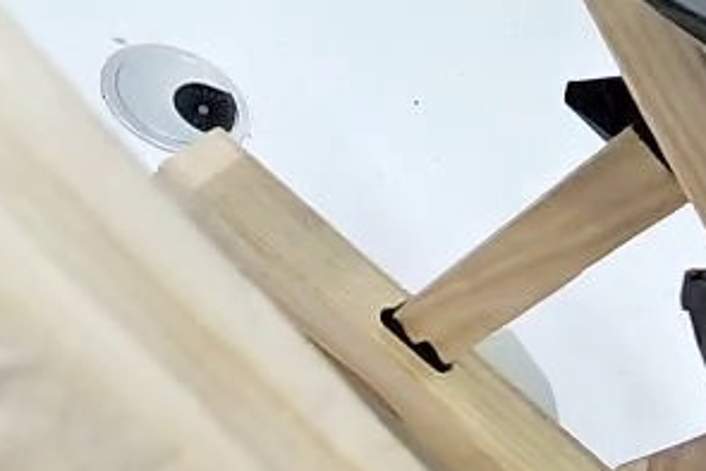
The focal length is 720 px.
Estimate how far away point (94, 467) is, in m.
0.069
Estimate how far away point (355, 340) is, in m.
0.250
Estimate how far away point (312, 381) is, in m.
0.096
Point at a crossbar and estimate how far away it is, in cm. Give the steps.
Position in the image: (537, 242)
Opposite edges: (513, 220), (561, 288)
Apparent size = sqrt((561 - 513)**2 + (288 - 220)**2) = 83 px
Real size ~ 2.6 cm
Depth = focal length * real size / apparent size = 720 * 2.6 / 83 = 22.6 cm
